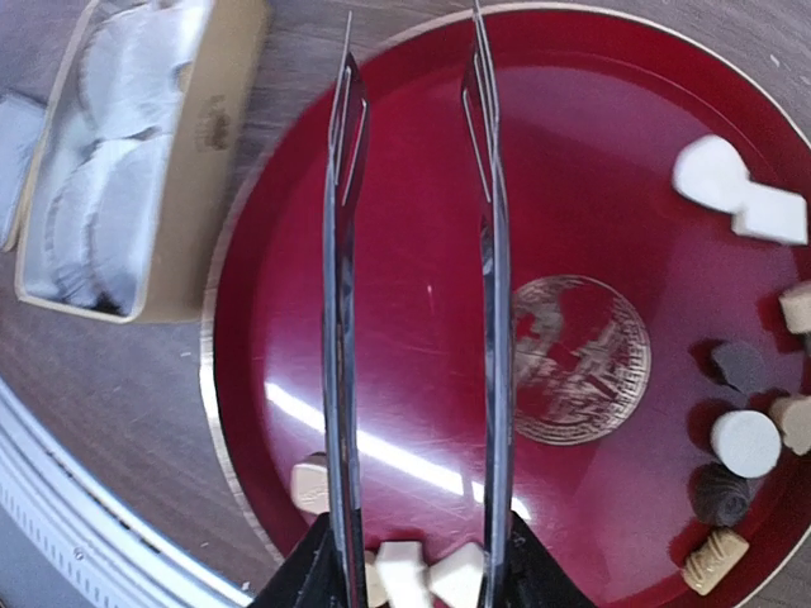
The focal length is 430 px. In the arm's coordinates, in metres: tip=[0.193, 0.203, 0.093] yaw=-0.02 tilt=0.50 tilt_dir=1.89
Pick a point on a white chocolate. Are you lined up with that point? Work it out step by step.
White chocolate: at (748, 443)
Spot straight below the gripper: (453, 442)
Gap right in the image ≈ 0.127 m
Gap up in the image ≈ -0.005 m
Image right, in the arm's axes = (cos(yaw), sin(yaw)) = (cos(-0.02), sin(-0.02)) = (1.000, -0.020)
Image up, in the arm's axes = (-sin(yaw), cos(yaw)) = (0.020, 1.000)
Move = gap right * image right + gap up * image up = 0.127 * (1.000, -0.020) + (-0.005) * (0.020, 1.000) = (0.127, -0.008) m
Target = tip + move = (0.193, 0.203) + (0.127, -0.008) = (0.320, 0.195) m
Distance to move = sqrt(0.127^2 + (-0.008)^2) = 0.127 m
Lined up (within 0.02 m)? 0.127 >= 0.02, so no
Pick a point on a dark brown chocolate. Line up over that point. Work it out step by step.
Dark brown chocolate: at (722, 497)
Spot straight below the gripper: (453, 442)
Gap right in the image ≈ 0.118 m
Gap up in the image ≈ -0.029 m
Image right, in the arm's axes = (cos(yaw), sin(yaw)) = (cos(-0.02), sin(-0.02)) = (1.000, -0.020)
Image up, in the arm's axes = (-sin(yaw), cos(yaw)) = (0.020, 1.000)
Move = gap right * image right + gap up * image up = 0.118 * (1.000, -0.020) + (-0.029) * (0.020, 1.000) = (0.117, -0.031) m
Target = tip + move = (0.193, 0.203) + (0.117, -0.031) = (0.310, 0.172) m
Distance to move = sqrt(0.117^2 + (-0.031)^2) = 0.121 m
Lined up to begin with (within 0.02 m)? 0.121 >= 0.02, so no
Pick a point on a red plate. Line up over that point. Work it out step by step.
Red plate: at (606, 91)
Spot straight below the gripper: (453, 442)
Gap right in the image ≈ 0.074 m
Gap up in the image ≈ 0.152 m
Image right, in the arm's axes = (cos(yaw), sin(yaw)) = (cos(-0.02), sin(-0.02)) = (1.000, -0.020)
Image up, in the arm's axes = (-sin(yaw), cos(yaw)) = (0.020, 1.000)
Move = gap right * image right + gap up * image up = 0.074 * (1.000, -0.020) + 0.152 * (0.020, 1.000) = (0.077, 0.151) m
Target = tip + move = (0.193, 0.203) + (0.077, 0.151) = (0.270, 0.354) m
Distance to move = sqrt(0.077^2 + 0.151^2) = 0.169 m
Lined up to begin with (within 0.02 m)? 0.169 >= 0.02, so no
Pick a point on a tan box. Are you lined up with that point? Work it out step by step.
Tan box: at (218, 81)
Spot straight below the gripper: (453, 442)
Gap right in the image ≈ -0.104 m
Gap up in the image ≈ 0.166 m
Image right, in the arm's axes = (cos(yaw), sin(yaw)) = (cos(-0.02), sin(-0.02)) = (1.000, -0.020)
Image up, in the arm's axes = (-sin(yaw), cos(yaw)) = (0.020, 1.000)
Move = gap right * image right + gap up * image up = -0.104 * (1.000, -0.020) + 0.166 * (0.020, 1.000) = (-0.101, 0.168) m
Target = tip + move = (0.193, 0.203) + (-0.101, 0.168) = (0.092, 0.371) m
Distance to move = sqrt((-0.101)^2 + 0.168^2) = 0.196 m
Lined up (within 0.02 m)? 0.196 >= 0.02, so no
